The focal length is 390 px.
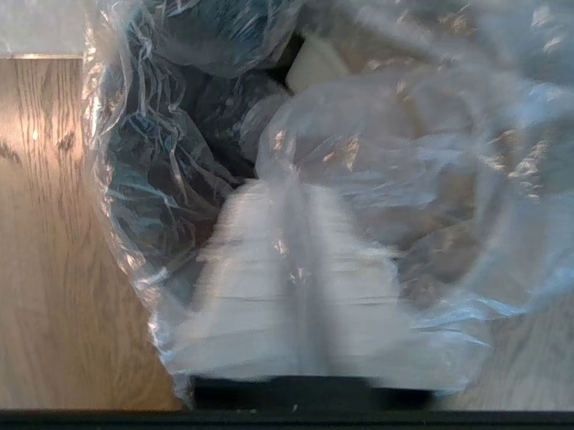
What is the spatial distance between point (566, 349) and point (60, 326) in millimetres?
735

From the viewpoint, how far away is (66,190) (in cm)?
57.5

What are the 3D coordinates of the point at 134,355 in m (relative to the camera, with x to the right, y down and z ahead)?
(-0.253, 0.232, 0.616)

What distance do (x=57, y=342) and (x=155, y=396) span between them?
0.21 m

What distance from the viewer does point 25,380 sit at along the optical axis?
71.0 cm

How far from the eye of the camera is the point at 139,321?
1.952 feet

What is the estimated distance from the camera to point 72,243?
59.7cm

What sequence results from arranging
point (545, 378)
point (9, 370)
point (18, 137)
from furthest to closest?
point (9, 370) → point (18, 137) → point (545, 378)

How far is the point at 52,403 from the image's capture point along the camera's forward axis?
69.1 centimetres

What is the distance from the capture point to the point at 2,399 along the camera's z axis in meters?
0.75

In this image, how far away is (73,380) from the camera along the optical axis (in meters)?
0.67

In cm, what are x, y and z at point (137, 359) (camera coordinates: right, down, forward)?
(-24.9, 23.9, 61.7)

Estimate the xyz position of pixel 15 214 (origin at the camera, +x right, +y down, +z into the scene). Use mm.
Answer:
(-460, 0, 615)

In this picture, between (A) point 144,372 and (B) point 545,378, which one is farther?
(A) point 144,372

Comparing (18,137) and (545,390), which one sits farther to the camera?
(18,137)

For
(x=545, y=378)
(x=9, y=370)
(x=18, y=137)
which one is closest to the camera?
(x=545, y=378)

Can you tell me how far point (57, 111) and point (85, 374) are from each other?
0.46 m

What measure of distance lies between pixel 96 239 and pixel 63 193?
0.09 metres

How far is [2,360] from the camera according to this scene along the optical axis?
0.72 metres

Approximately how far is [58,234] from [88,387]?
11.39 inches

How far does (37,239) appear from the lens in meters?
0.61

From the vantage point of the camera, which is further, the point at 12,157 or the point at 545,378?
the point at 12,157

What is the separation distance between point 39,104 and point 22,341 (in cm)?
44.7
